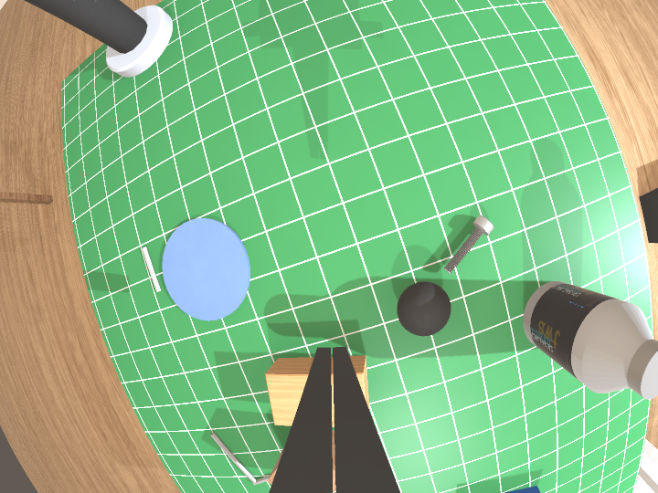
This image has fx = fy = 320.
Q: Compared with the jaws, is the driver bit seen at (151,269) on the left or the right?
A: Left, that's it.
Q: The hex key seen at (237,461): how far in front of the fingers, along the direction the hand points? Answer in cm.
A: 13.0 cm.
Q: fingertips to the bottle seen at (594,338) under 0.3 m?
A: yes
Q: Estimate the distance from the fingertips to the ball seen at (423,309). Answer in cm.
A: roughly 9.6 cm
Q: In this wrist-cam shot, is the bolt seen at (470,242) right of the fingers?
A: yes
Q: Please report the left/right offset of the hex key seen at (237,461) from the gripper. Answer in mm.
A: Roughly 98 mm to the left for the hex key seen at (237,461).
